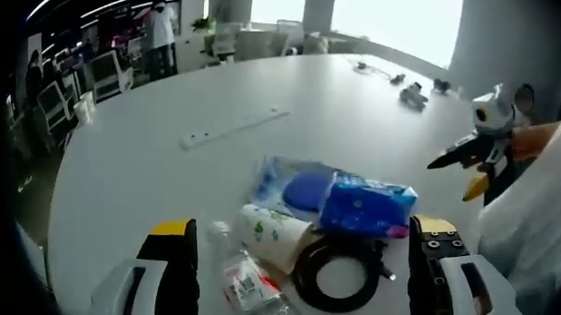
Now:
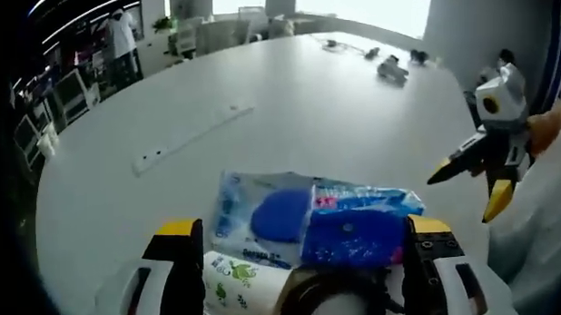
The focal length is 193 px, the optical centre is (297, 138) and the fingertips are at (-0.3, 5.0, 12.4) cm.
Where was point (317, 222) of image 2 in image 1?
[336, 194]
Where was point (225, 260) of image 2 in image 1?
[264, 209]
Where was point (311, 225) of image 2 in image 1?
[330, 197]
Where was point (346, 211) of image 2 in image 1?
[357, 189]
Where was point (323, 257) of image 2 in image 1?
[336, 221]
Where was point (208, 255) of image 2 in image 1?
[248, 206]
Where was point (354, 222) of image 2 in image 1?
[363, 200]
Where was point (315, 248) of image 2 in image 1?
[331, 215]
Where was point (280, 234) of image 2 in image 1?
[305, 204]
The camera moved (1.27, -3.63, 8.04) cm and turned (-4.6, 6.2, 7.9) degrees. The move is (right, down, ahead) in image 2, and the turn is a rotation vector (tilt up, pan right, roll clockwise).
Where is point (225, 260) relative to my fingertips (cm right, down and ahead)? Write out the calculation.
Match in image 1: (264, 209)
Lens distortion: too large to triangulate
Depth by eye ≈ 14.1 cm
Right of the camera ≈ -6.5 cm
Down from the camera ≈ 11.0 cm
Offset = (right, down, depth) - fingertips = (-6.5, 11.0, 14.1) - (-0.3, 5.0, 12.4) = (-6.2, 6.0, 1.7) cm
Between the fingers? no
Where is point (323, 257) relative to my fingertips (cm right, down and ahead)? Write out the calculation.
Match in image 1: (336, 221)
Lens distortion: too large to triangulate
Depth by eye ≈ 17.2 cm
Right of the camera ≈ 2.7 cm
Down from the camera ≈ 12.3 cm
Offset = (right, down, depth) - fingertips = (2.7, 12.3, 17.2) - (-0.3, 5.0, 12.4) = (3.0, 7.3, 4.8) cm
Between the fingers? no
